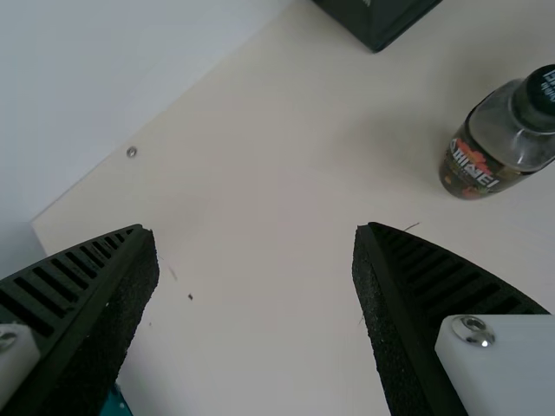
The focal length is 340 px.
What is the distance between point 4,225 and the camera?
428 millimetres

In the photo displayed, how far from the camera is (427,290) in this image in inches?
3.34

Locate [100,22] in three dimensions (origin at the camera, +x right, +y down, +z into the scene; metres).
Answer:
(-0.169, -0.172, 0.319)

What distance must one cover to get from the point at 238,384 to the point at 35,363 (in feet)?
1.106

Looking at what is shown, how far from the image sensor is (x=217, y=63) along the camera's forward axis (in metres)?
0.446

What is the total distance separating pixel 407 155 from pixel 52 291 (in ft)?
1.188

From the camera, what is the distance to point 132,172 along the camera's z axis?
1.436ft

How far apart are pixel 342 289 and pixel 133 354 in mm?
252

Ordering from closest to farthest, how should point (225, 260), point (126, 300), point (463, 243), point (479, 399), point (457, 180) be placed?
point (479, 399), point (126, 300), point (457, 180), point (463, 243), point (225, 260)

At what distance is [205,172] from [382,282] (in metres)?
0.354

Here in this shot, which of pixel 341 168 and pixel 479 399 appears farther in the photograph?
pixel 341 168

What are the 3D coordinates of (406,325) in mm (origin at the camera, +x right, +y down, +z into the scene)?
(29, 27, 75)

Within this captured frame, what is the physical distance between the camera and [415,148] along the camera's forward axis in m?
0.374

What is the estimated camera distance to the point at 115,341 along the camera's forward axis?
0.285ft

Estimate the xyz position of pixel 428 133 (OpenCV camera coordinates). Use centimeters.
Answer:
(16.8, -7.7, 37.5)

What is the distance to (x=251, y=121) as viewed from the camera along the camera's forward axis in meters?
0.420

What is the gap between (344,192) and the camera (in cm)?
38.0

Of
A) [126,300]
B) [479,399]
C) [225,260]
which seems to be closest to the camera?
[479,399]

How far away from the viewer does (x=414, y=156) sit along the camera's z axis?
37.3cm

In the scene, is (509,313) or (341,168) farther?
(341,168)

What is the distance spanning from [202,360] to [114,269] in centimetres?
32.2

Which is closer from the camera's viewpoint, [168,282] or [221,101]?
[168,282]

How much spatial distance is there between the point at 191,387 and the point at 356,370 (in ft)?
0.591
